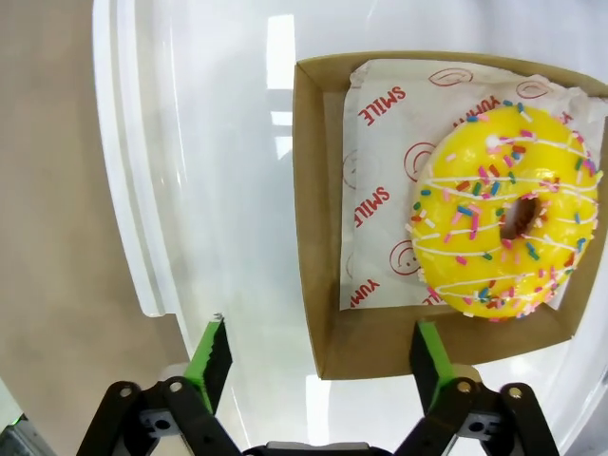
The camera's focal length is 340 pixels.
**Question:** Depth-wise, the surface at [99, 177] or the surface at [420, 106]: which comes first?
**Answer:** surface at [420, 106]

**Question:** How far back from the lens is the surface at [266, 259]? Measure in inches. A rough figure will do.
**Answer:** 6

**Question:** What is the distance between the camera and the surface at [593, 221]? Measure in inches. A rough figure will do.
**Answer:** 4

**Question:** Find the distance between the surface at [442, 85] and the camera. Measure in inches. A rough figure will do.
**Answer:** 5

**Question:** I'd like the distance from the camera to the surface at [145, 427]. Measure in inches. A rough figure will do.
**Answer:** 4

